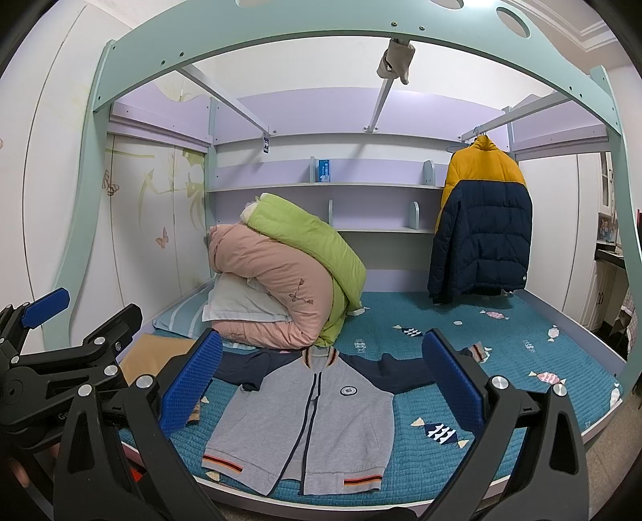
Tell me the distance from the viewpoint to point (170, 427).
1. 1.5 inches 2. 4.2 inches 3. 0.9 inches 4. 2.5 inches
4. 2.5 inches
Does point (474, 322) sit beyond the 68 inches mark from the camera?
1. Yes 2. No
2. No
Determine whether point (299, 58) or point (232, 288) is closer to the camera.
1. point (299, 58) 2. point (232, 288)
2. point (232, 288)
Between point (249, 363) and point (417, 335), what's closest to the camera?
1. point (417, 335) 2. point (249, 363)
2. point (249, 363)
Please give distance of point (417, 335) from point (170, 427).
1. 29.6 inches 2. 42.0 inches
2. 42.0 inches
How far are point (249, 363) and point (474, 322) from each other?
1. 60.7 inches 2. 90.8 inches 3. 135.9 inches 4. 40.6 inches
4. 40.6 inches
Depth estimate for point (131, 293), please.
1. 31.9 inches 2. 117.5 inches 3. 61.2 inches
1. 31.9 inches
What distance is there between point (232, 288) and point (131, 293)?
1. 4.9 inches 2. 9.4 inches 3. 17.8 inches 4. 2.6 inches
3. 17.8 inches
